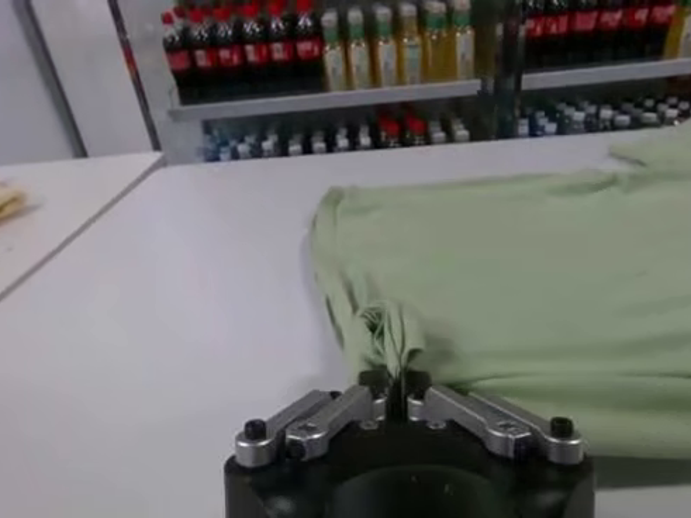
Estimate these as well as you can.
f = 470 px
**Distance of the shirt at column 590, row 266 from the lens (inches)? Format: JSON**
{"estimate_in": 11.8}

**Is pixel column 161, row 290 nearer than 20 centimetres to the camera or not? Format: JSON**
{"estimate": false}

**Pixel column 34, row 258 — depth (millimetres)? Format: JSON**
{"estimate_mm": 425}

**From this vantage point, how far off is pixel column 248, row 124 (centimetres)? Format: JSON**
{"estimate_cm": 159.4}

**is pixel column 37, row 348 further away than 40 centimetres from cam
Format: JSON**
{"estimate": false}

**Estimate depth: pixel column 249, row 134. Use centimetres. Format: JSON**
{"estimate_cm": 148.0}

